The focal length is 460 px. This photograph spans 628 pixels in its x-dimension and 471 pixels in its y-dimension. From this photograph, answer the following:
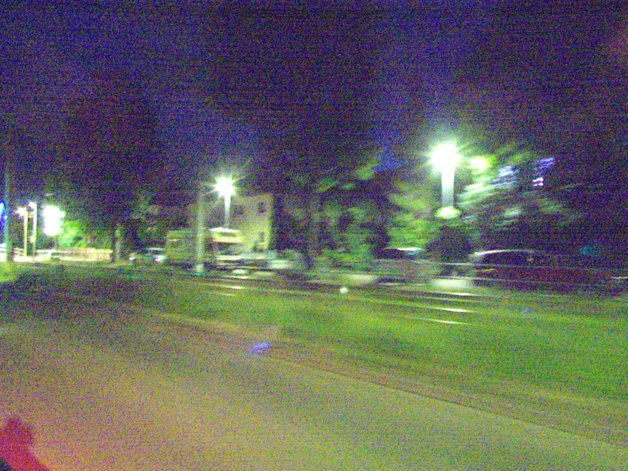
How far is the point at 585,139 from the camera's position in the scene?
18403 mm

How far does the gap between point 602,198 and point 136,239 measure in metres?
47.3

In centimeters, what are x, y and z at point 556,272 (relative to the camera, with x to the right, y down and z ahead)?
(725, 108, 1311)

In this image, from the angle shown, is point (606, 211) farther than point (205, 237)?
No

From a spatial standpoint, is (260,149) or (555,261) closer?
(555,261)

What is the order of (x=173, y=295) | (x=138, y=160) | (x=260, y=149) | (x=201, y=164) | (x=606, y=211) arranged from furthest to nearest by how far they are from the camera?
(x=138, y=160) → (x=201, y=164) → (x=260, y=149) → (x=606, y=211) → (x=173, y=295)

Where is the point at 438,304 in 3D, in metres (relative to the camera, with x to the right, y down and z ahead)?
(3.04, 1.64, 10.92)

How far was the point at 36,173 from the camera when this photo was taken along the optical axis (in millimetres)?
21147

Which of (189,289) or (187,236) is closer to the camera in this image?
(189,289)

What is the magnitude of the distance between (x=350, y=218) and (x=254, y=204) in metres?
21.1

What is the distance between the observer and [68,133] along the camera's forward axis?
34.9 m

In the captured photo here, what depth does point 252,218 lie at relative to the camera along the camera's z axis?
155ft

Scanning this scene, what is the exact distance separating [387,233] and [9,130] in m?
21.5

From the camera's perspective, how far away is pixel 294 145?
21.9 metres

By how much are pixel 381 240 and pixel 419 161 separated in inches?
262

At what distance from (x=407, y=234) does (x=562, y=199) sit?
938 centimetres

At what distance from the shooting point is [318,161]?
70.1ft

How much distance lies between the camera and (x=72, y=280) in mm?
14229

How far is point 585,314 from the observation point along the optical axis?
914 centimetres

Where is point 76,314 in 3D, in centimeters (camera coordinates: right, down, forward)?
(-475, 154, 974)

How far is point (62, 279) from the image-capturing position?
14.5 metres

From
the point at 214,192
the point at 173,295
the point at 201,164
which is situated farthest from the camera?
the point at 214,192

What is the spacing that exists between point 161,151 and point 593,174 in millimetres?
31500
